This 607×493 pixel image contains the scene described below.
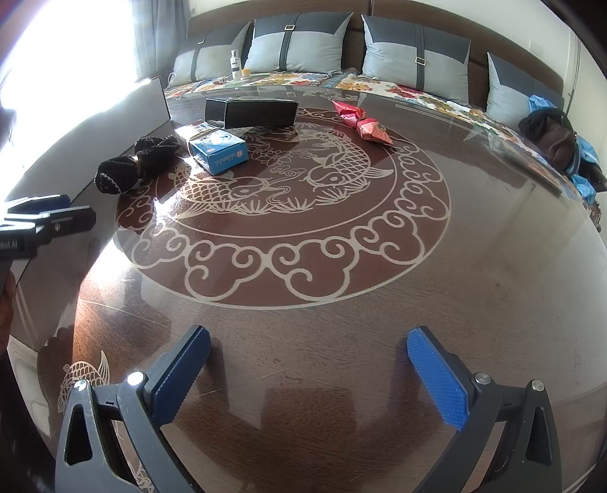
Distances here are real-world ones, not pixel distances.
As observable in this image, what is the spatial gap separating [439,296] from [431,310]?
0.012m

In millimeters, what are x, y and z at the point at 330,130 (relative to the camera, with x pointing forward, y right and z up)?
(257, 29, 161)

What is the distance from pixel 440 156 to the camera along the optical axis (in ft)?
0.759

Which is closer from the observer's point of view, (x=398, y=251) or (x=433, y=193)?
(x=398, y=251)

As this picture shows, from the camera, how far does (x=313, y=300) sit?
0.126m

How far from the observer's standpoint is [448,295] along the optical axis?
125 millimetres

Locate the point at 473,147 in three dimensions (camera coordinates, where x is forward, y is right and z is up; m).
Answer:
(0.268, 0.263, 0.179)

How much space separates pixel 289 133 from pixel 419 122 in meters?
0.224

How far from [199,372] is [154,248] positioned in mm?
101

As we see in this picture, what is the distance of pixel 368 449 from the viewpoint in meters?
0.079

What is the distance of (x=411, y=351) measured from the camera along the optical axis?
0.102 m

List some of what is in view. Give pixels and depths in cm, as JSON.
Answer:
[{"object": "black box", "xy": [250, 108], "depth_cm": 21.0}, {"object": "blue-and-white box", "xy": [218, 148], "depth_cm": 18.5}, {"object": "small bottle", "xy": [236, 65], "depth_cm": 78.3}]

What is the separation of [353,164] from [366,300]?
0.463 feet

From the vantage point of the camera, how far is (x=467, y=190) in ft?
0.632

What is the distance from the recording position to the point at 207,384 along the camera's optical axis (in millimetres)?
97

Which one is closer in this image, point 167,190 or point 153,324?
point 153,324

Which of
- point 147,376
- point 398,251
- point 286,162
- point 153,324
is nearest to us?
point 147,376

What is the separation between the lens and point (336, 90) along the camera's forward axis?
40.2 cm
